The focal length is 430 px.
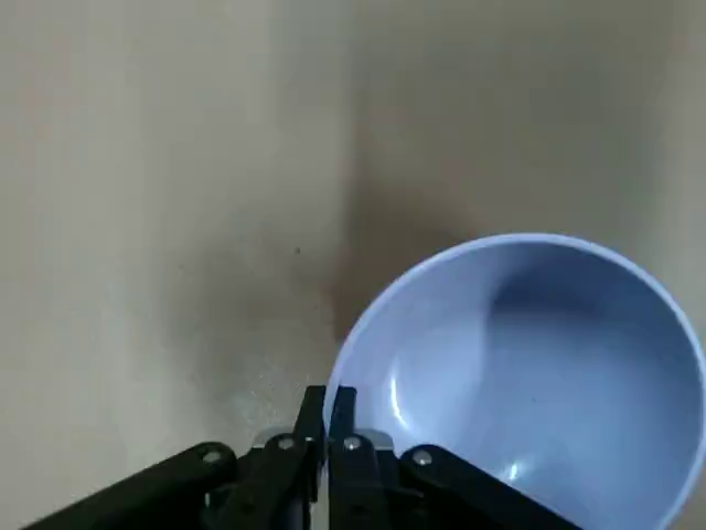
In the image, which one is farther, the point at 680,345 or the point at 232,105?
the point at 232,105

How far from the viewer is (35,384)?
19.7cm

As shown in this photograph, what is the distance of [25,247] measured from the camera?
186 mm

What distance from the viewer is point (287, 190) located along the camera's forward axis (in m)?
0.183

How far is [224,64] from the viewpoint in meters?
0.174

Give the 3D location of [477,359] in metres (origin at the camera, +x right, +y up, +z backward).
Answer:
(0.050, -0.036, -0.176)

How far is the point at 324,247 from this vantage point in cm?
18.8

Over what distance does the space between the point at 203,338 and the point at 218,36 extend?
0.128 meters

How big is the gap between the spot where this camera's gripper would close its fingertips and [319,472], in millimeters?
32

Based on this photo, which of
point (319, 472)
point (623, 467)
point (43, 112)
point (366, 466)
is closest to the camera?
point (366, 466)

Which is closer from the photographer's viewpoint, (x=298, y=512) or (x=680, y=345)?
(x=298, y=512)

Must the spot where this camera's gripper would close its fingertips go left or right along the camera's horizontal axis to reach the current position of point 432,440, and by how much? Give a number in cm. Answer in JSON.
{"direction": "right", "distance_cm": 4.1}

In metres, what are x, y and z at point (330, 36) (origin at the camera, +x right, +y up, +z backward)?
(-0.010, 0.095, -0.173)

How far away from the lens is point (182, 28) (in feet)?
0.561

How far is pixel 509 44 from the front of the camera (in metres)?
0.174

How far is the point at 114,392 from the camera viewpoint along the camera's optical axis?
7.81 inches

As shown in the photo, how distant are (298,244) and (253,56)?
7.9 centimetres

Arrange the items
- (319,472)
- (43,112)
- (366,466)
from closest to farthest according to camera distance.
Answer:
1. (366,466)
2. (319,472)
3. (43,112)

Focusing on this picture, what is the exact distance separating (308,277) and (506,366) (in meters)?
0.092

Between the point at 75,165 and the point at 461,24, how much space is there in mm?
171

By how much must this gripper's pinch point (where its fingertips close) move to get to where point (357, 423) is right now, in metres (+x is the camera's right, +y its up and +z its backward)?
(0.009, -0.007, -0.006)

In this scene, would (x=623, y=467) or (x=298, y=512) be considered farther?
(x=623, y=467)

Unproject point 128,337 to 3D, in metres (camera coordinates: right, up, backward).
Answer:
(-0.103, -0.030, -0.194)

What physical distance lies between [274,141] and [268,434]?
11.8cm

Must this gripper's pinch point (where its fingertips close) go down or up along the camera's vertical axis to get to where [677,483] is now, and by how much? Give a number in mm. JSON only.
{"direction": "down", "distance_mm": 20}

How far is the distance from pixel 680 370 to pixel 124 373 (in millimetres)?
223

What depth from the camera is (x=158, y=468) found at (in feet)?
0.324
